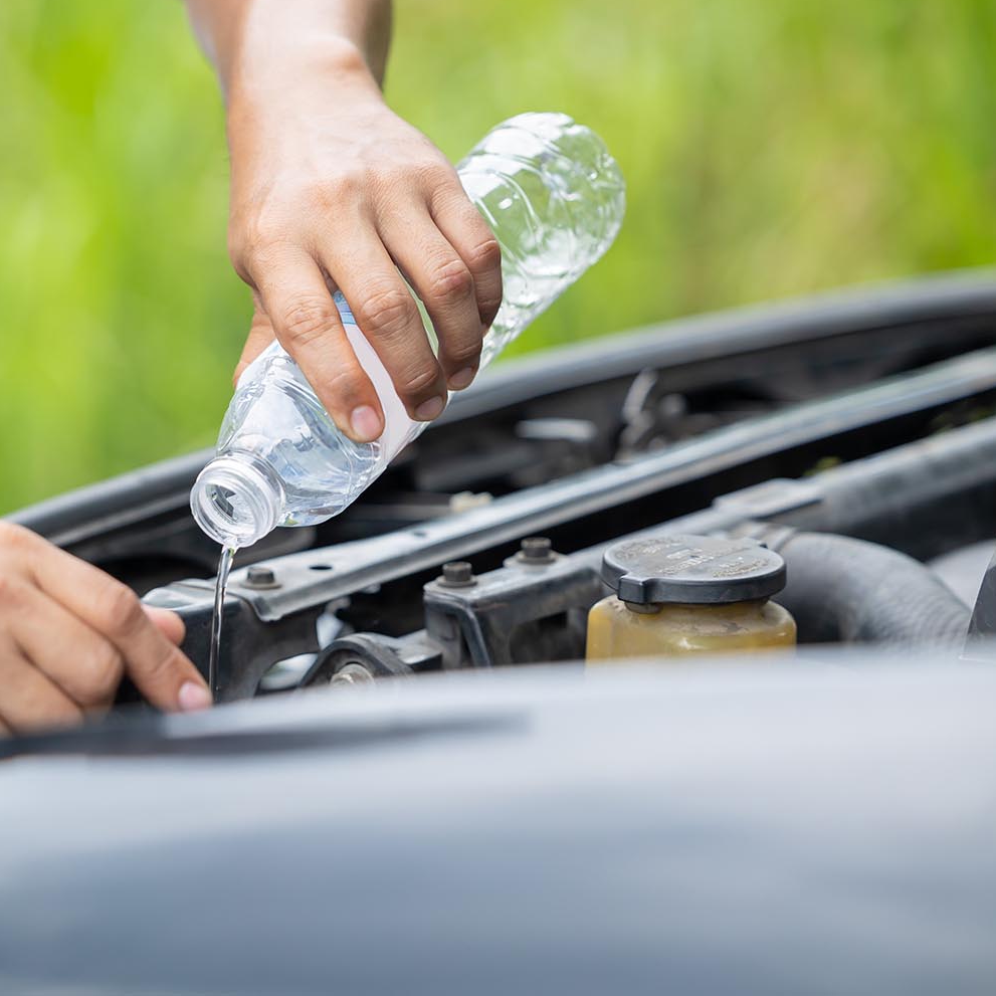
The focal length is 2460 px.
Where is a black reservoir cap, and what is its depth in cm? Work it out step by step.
Position in the image: (691, 569)
Edges: (602, 567), (783, 571)
Span in pixels = sqrt((783 - 602)^2 + (571 - 567)^2) = 181 px
Real span: about 6.3 cm
Distance from the camera = focal length * real span / span in pixels = 2460 * 6.3 / 181 = 85.6 cm
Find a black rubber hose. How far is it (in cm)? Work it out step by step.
Position in the image: (867, 595)
Edges: (772, 544), (967, 630)
Span in pixels = sqrt((967 - 772)^2 + (630 - 544)^2) = 213 px
Real span: about 8.1 cm
Distance from the camera = focal length * real span / span in pixels = 2460 * 8.1 / 213 = 93.5 cm
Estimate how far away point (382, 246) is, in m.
0.878
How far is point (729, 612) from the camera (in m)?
0.851
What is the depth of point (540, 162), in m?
1.183
